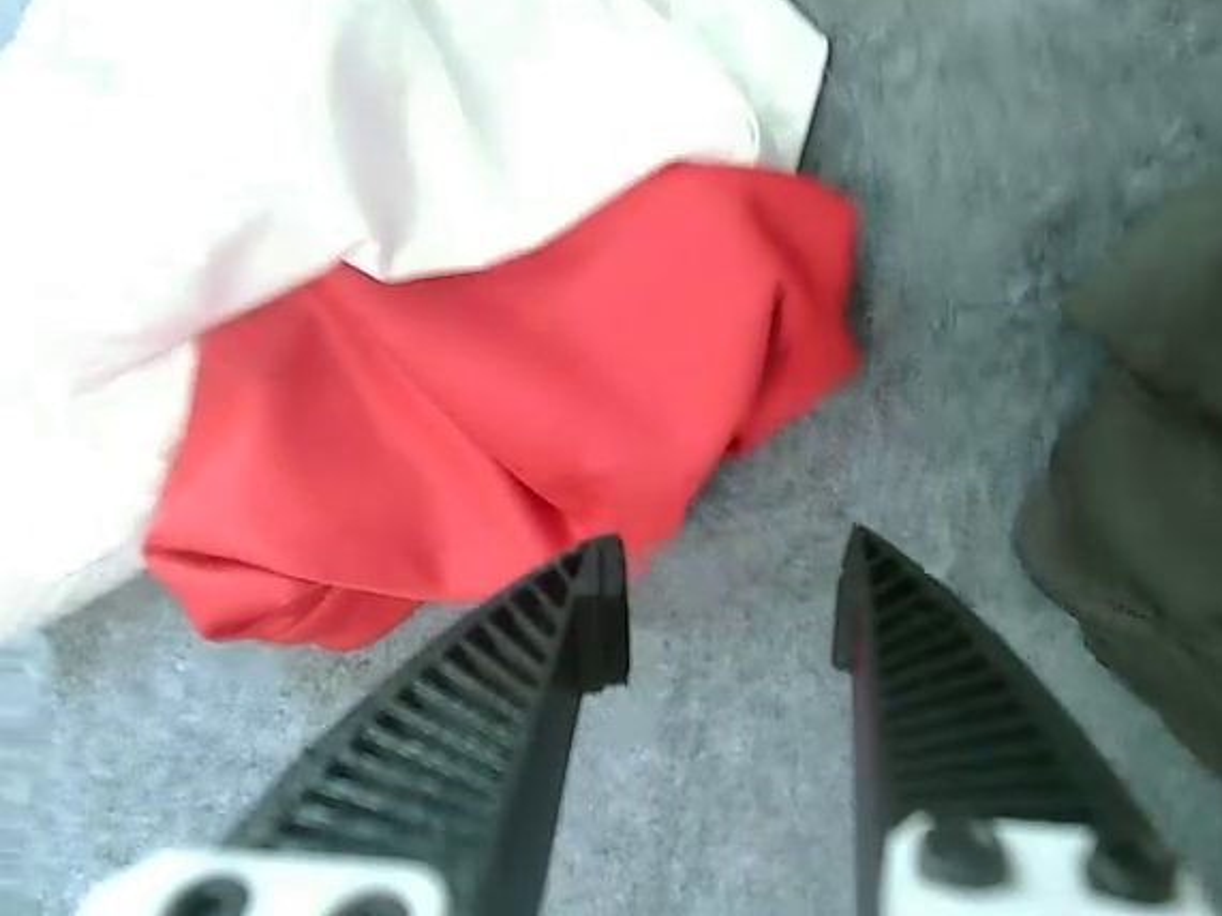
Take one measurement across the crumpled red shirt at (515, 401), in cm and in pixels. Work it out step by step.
Real span: about 18.0 cm
Edges: (153, 520), (849, 293)
Span in pixels = sqrt((849 - 153)^2 + (520 - 293)^2) = 732 px
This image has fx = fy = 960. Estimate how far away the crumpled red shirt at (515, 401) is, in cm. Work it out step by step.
Distance = focal length * real span / span in pixels = 960 * 18.0 / 732 = 23.6 cm
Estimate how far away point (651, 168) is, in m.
0.222
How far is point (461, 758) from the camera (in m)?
0.090
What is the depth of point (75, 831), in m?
0.288
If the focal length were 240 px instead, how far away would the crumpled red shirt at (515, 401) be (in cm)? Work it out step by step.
Distance = focal length * real span / span in pixels = 240 * 18.0 / 732 = 5.9 cm
